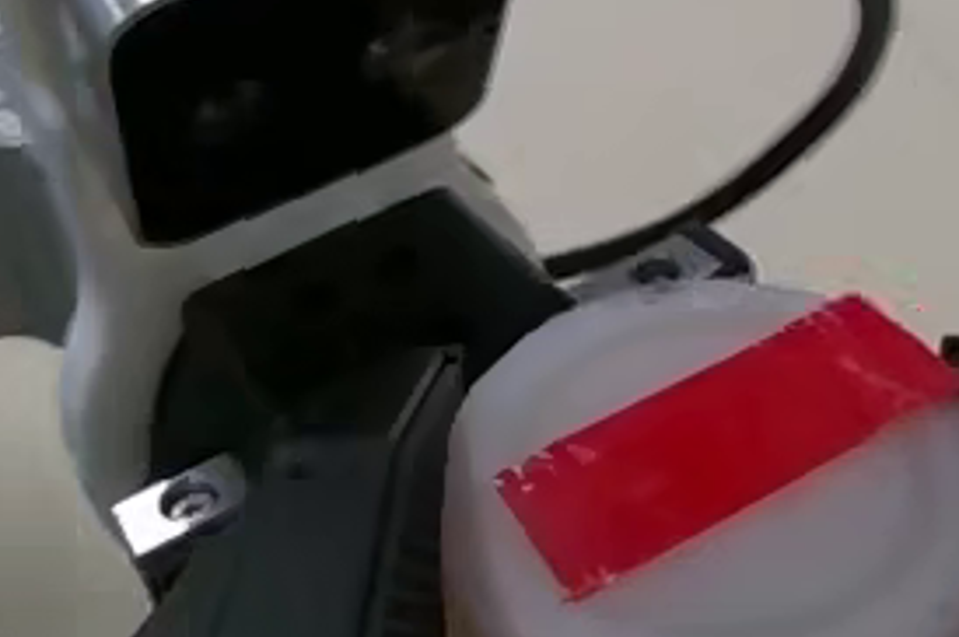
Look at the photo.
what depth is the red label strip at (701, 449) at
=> 0.09 m.
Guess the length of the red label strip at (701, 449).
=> 0.03 m.
